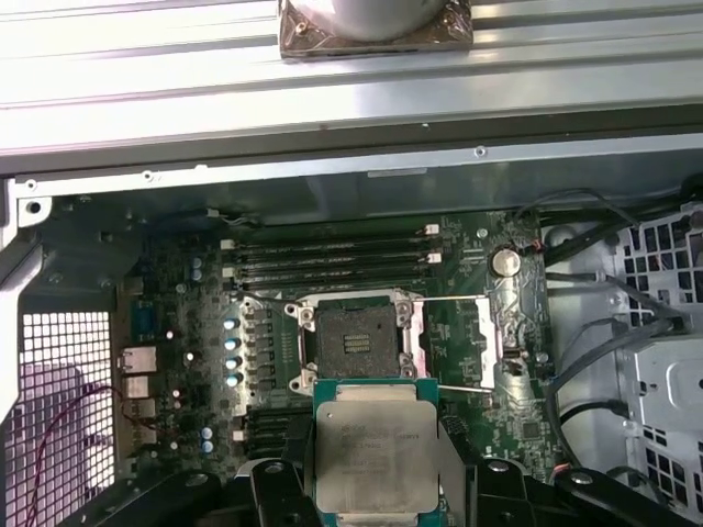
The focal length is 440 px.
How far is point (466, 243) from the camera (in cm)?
32.5
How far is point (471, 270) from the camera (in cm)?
32.3
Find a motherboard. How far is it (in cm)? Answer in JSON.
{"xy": [247, 313], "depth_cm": 32.3}
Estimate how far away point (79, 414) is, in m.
0.25
